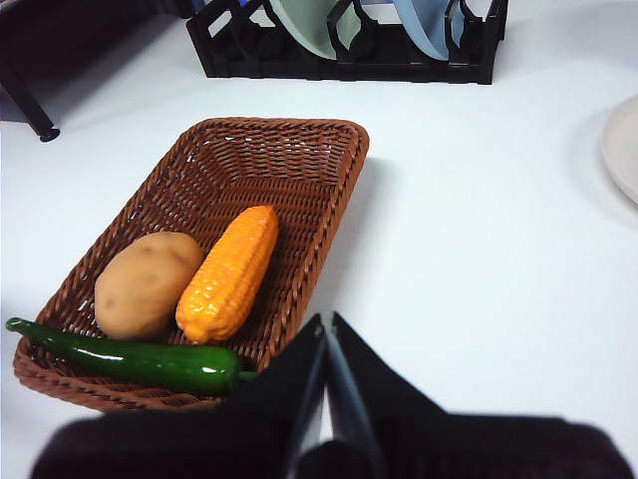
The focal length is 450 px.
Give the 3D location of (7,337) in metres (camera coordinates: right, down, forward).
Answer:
(-0.289, 0.090, 0.407)

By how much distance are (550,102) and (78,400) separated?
0.510 meters

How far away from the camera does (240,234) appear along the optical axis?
1.160ft

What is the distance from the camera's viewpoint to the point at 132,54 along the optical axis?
790 mm

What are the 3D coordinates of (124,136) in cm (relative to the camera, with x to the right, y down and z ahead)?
(-27.3, -13.7, 60.9)

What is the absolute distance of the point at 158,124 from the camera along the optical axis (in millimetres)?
613

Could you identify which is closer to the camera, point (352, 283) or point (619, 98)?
point (352, 283)

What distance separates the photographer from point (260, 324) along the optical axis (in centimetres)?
34.9

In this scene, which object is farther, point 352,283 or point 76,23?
point 76,23

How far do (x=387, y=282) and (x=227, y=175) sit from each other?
214 mm

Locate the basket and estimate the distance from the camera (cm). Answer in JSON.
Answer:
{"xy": [289, 161], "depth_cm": 44.9}

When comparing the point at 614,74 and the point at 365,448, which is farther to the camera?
the point at 614,74

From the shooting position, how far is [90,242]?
1.548 feet

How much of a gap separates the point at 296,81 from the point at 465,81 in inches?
8.83

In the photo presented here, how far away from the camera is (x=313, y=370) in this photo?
0.097 meters

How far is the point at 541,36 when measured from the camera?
1.896 feet

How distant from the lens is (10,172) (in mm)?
601

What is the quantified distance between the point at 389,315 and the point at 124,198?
1.122 ft
